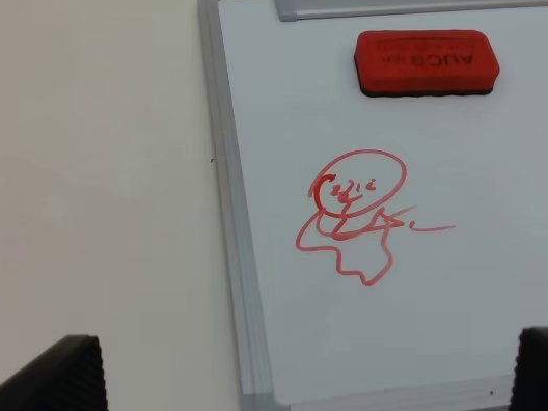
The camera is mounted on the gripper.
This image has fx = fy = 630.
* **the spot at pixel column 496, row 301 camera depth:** 382 millimeters.
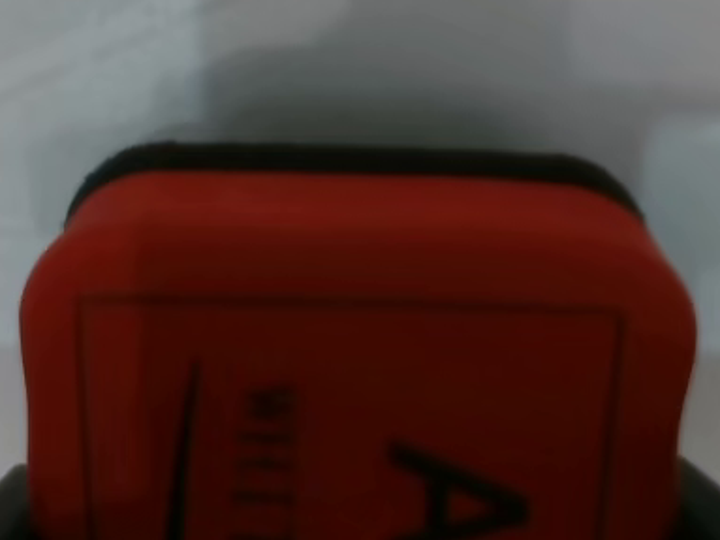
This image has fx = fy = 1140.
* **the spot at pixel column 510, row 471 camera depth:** 96 millimeters.
